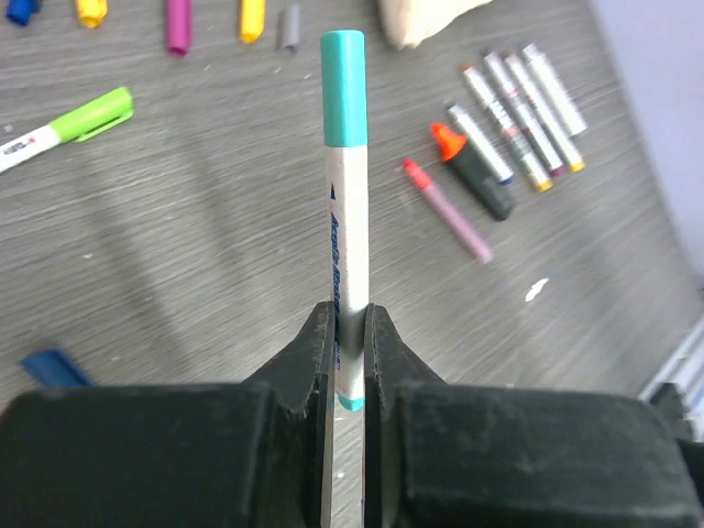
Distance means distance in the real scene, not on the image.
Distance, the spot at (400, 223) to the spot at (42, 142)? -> 21.6 cm
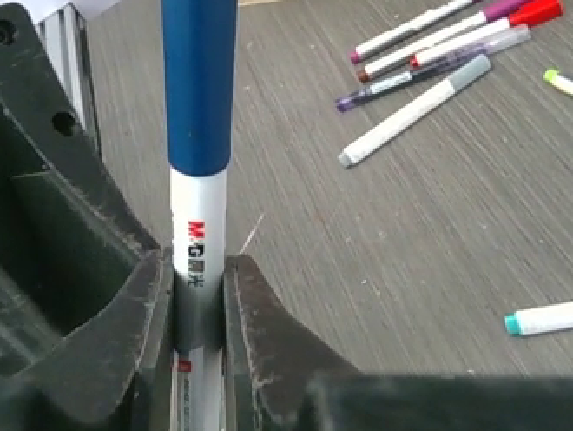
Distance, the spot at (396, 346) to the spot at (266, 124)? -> 22.6 cm
